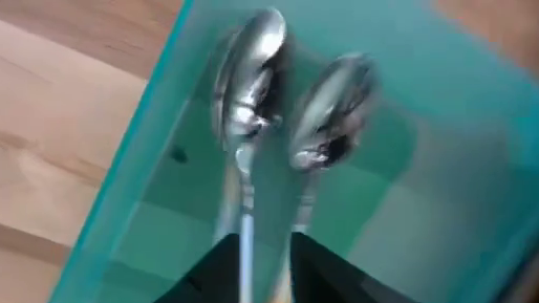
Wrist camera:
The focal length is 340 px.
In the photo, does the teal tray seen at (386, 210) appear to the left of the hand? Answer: No
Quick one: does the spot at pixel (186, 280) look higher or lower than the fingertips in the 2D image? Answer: The spot at pixel (186, 280) is lower in the 2D image.
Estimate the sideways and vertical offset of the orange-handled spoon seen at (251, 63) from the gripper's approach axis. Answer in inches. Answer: Move 0.2 inches left and 2.2 inches up.
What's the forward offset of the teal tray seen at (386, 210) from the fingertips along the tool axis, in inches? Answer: 2.7 inches in the pointing direction.
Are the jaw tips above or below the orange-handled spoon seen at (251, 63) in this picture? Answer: The jaw tips appear below the orange-handled spoon seen at (251, 63) in the picture.
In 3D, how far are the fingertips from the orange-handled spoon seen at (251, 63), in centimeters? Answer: Looks like 7.6 centimeters.
